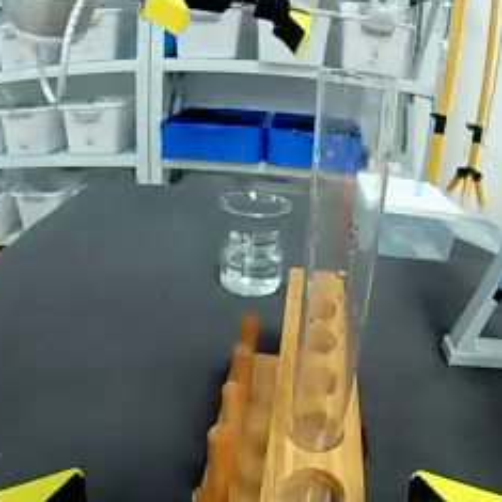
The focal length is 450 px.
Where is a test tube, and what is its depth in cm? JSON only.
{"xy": [353, 146], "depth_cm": 10.5}
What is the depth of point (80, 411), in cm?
28.1
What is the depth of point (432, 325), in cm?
39.1
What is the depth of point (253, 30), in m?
1.596
